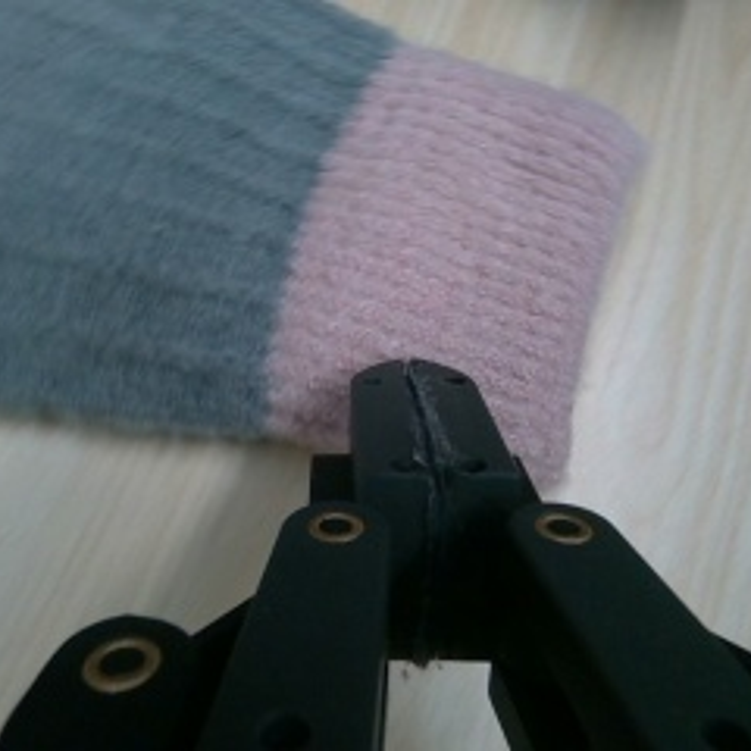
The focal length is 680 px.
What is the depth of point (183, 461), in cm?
11.4
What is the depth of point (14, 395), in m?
0.112
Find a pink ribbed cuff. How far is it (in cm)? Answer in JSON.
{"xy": [464, 211], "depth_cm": 14.1}
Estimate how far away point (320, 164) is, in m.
0.139
